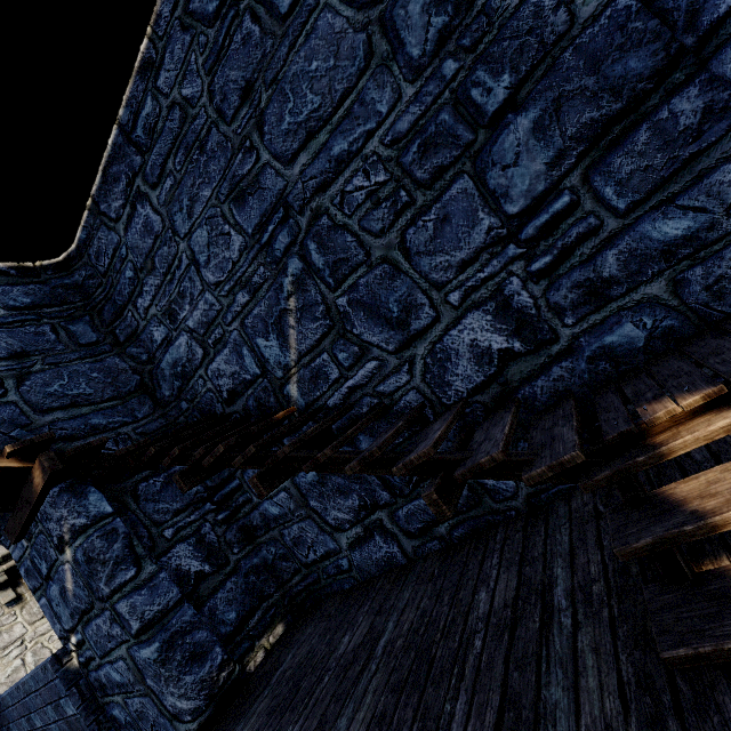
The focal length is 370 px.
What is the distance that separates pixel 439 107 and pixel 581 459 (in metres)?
2.58

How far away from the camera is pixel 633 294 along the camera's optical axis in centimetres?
242

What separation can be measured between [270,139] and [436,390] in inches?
109

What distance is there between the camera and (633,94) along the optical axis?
2189 millimetres

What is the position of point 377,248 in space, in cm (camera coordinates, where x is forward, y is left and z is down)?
(317, -10, -101)

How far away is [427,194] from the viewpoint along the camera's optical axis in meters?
2.88

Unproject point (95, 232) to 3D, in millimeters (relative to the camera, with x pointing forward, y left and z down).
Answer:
(4953, 3661, -1803)

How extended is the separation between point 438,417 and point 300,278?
1873mm

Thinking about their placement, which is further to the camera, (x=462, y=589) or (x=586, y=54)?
(x=462, y=589)

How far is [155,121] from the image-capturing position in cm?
400

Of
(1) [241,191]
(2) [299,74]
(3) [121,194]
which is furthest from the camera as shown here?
(3) [121,194]

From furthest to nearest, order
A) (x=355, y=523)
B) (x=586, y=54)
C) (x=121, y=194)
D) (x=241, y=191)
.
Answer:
(x=121, y=194) > (x=355, y=523) > (x=241, y=191) > (x=586, y=54)

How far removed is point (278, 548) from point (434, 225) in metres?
4.24

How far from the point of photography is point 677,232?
2.25 meters

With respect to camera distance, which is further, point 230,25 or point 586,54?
point 230,25

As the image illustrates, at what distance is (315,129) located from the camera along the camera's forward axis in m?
3.18

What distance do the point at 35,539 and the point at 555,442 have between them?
544 cm

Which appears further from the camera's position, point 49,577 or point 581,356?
point 49,577

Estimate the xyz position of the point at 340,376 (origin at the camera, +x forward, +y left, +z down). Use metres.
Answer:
(3.65, 0.25, 0.11)

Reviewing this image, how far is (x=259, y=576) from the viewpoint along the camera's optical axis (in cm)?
462

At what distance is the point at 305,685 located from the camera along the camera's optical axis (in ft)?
9.97

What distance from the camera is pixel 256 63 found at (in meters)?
3.29

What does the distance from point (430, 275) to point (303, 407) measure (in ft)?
6.41
